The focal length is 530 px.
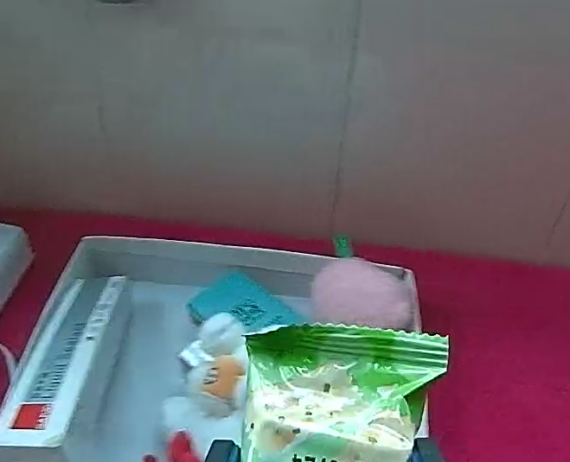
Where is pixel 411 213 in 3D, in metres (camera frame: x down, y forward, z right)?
(-0.016, 0.443, 0.106)

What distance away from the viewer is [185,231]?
466 millimetres

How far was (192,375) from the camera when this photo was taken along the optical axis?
11.45 inches

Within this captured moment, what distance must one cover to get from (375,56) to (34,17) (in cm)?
26.0

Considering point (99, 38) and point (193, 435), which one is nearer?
point (193, 435)

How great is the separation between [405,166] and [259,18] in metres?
0.162

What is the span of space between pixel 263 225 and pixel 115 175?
5.47 inches

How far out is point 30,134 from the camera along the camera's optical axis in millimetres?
430

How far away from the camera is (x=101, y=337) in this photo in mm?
312

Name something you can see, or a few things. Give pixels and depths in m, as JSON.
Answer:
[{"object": "white plush toy", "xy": [208, 382], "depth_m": 0.274}, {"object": "pink plush ball", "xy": [360, 292], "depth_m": 0.353}, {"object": "white tray", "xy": [243, 253], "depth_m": 0.396}, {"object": "teal card", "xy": [243, 300], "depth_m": 0.367}]

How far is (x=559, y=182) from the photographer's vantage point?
40.0 centimetres

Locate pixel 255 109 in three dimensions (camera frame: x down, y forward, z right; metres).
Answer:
(-0.093, 0.399, -0.023)

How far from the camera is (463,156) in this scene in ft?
1.318

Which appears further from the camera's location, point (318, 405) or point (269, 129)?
point (269, 129)

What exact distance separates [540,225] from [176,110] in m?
0.320

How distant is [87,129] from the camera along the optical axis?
42.4 cm

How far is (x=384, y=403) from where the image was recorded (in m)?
0.115

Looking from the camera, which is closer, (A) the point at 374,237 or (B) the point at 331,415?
(B) the point at 331,415
